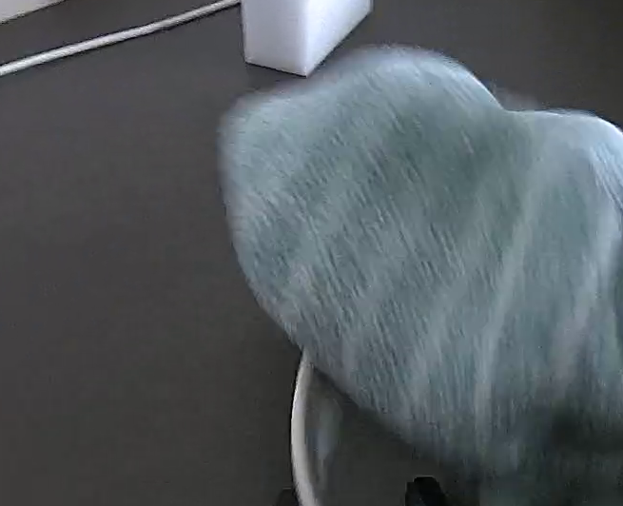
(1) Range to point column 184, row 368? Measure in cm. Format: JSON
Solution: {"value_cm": 19.7}
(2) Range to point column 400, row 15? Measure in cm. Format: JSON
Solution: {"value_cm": 32.8}
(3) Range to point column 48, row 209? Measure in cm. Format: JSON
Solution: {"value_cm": 24.3}
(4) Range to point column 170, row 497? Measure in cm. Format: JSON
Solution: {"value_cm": 17.0}
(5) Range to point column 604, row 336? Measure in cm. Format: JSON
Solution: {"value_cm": 11.4}
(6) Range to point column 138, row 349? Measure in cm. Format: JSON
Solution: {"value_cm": 20.2}
